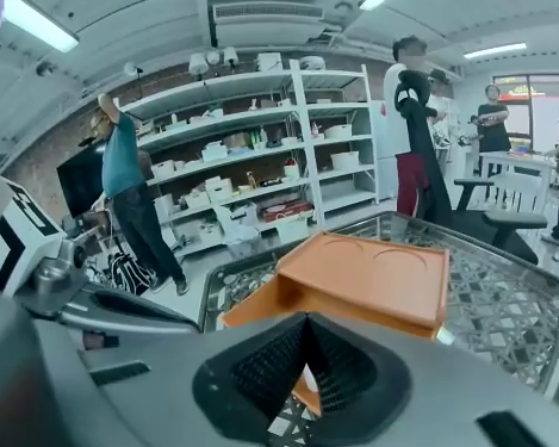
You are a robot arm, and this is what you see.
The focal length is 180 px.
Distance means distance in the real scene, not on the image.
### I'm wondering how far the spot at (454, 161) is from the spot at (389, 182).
2.34 metres

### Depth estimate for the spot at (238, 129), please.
2.32 metres

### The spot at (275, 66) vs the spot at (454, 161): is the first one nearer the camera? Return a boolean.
True

